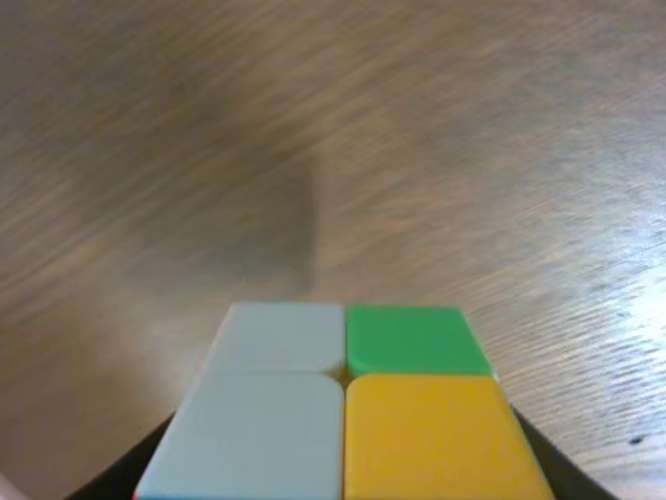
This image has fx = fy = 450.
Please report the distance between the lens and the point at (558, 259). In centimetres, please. 13.9 cm, roughly.
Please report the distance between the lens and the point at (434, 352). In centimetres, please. 7.8 cm, roughly.
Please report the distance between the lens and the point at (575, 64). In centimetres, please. 11.9 cm, roughly.
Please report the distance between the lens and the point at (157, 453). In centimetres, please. 6.5 cm, roughly.
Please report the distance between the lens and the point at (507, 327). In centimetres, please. 15.0 cm, roughly.
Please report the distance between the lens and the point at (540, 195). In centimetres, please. 13.3 cm, roughly.
